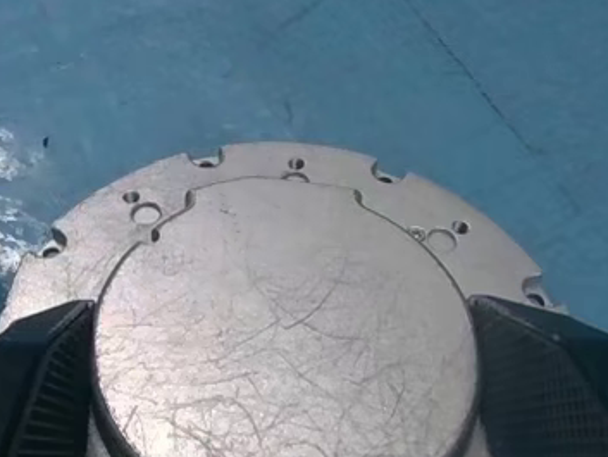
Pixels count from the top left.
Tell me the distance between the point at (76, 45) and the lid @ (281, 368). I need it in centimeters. 14.6 centimeters.
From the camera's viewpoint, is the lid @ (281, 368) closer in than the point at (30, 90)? Yes.
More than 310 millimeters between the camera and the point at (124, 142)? No.
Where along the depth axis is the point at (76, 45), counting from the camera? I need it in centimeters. 20.3 centimeters.
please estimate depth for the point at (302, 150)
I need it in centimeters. 13.5 centimeters.
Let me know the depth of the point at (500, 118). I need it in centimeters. 21.1 centimeters.
